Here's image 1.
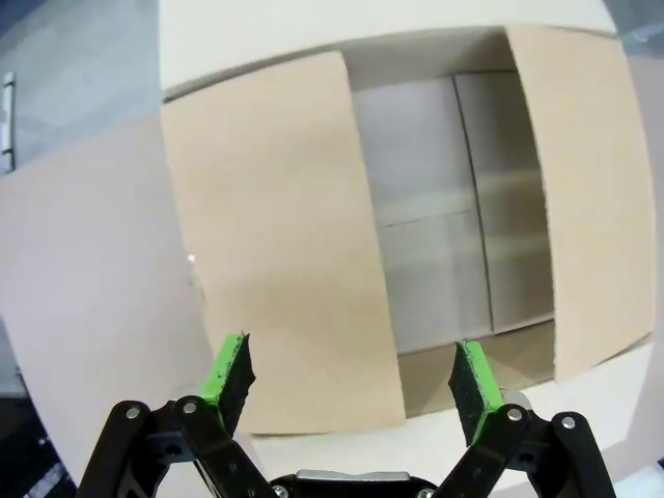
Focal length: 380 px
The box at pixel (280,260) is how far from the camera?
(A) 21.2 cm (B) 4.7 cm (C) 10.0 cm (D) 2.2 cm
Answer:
(A) 21.2 cm
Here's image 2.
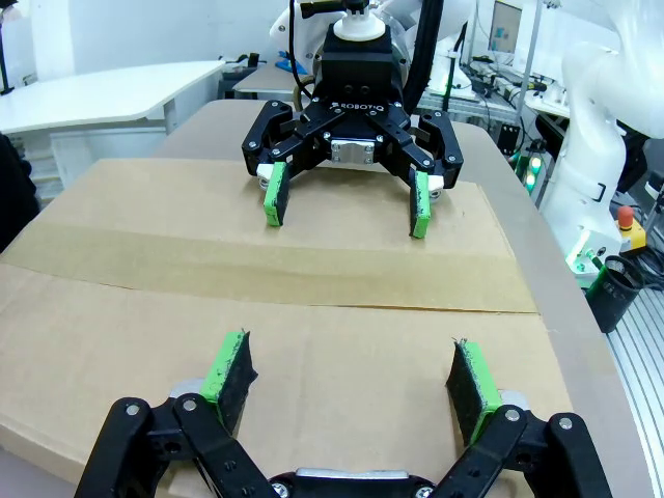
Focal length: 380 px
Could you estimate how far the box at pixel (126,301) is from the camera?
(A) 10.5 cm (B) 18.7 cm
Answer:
(B) 18.7 cm
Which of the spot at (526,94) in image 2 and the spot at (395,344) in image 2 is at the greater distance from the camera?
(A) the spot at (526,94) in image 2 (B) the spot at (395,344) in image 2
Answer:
(A) the spot at (526,94) in image 2
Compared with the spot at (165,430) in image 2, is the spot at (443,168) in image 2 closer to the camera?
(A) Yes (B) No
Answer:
(B) No
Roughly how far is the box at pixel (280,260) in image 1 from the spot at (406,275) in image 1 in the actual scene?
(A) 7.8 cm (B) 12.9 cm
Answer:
(B) 12.9 cm
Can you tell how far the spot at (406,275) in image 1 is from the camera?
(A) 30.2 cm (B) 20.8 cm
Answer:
(A) 30.2 cm
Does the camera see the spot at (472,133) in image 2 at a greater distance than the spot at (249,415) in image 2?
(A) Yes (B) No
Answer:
(A) Yes
